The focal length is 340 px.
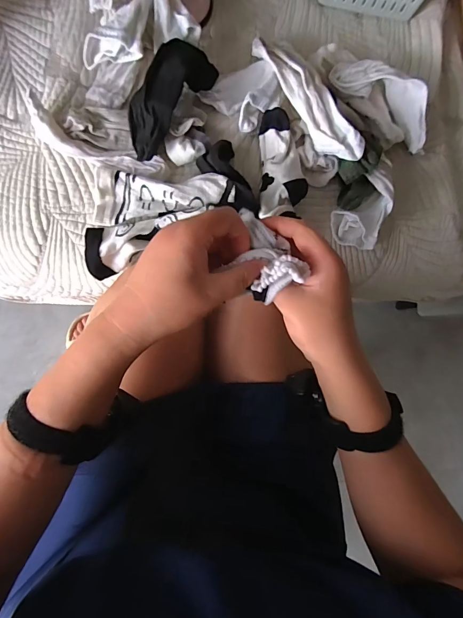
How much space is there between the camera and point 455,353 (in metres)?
0.98

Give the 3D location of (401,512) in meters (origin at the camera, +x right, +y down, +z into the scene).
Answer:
(0.153, 0.183, 0.302)

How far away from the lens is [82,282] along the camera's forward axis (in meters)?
0.48

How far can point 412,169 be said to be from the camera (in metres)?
0.51

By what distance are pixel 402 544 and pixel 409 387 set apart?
0.77 meters

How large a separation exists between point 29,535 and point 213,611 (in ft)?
0.56

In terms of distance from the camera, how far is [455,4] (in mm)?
549

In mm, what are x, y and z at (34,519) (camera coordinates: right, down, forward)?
(-163, 174, 278)

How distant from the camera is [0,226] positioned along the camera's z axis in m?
0.45

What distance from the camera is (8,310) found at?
81.7 centimetres

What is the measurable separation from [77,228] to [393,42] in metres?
0.55

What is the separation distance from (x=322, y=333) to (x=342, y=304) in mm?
30

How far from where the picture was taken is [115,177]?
0.44 metres

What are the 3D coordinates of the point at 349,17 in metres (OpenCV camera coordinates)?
(0.178, -0.440, 0.508)

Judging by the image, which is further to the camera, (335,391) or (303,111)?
(303,111)

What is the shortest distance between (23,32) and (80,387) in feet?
1.64

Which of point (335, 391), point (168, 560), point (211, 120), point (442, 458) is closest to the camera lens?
point (168, 560)

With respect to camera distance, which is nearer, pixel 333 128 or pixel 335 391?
pixel 335 391

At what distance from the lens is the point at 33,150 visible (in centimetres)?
44.4

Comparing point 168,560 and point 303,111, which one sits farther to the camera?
point 303,111

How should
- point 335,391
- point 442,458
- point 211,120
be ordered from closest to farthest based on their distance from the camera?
point 335,391 → point 211,120 → point 442,458

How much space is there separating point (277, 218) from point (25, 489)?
0.990 feet

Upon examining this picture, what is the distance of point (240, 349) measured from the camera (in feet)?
1.41
